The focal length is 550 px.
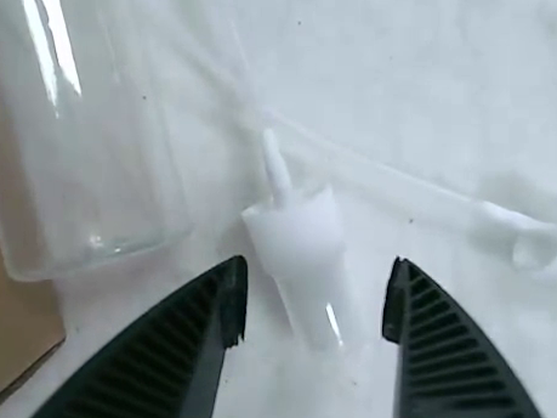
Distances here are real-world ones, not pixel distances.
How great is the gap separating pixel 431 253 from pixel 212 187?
64 mm

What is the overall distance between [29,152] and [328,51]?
8.5 cm

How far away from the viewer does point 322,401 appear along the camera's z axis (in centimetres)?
15.7

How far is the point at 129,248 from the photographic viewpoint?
0.507ft

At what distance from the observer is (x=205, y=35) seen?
15.1 centimetres

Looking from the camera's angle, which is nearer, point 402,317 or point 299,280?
point 402,317

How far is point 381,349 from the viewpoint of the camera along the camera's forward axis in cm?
15.5

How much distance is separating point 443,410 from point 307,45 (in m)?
0.103

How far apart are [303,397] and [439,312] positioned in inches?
2.54

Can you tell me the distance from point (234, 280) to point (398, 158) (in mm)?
58

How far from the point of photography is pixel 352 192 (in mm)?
152

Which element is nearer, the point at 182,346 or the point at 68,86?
the point at 182,346

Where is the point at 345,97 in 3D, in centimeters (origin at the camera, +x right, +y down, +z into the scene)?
(1.8, -3.1, 15.1)

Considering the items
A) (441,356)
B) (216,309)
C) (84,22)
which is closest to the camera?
(441,356)

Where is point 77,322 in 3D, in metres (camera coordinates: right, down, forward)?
(-0.057, 0.032, 0.156)

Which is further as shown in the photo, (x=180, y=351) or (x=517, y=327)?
(x=517, y=327)

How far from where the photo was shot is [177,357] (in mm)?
101

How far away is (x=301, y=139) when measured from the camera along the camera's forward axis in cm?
15.2

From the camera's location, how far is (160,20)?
0.151 meters

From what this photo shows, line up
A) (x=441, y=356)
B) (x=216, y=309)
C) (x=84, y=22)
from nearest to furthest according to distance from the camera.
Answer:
(x=441, y=356), (x=216, y=309), (x=84, y=22)

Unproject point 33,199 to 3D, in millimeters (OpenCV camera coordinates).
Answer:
(-66, -2, 149)

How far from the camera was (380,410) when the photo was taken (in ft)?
0.513
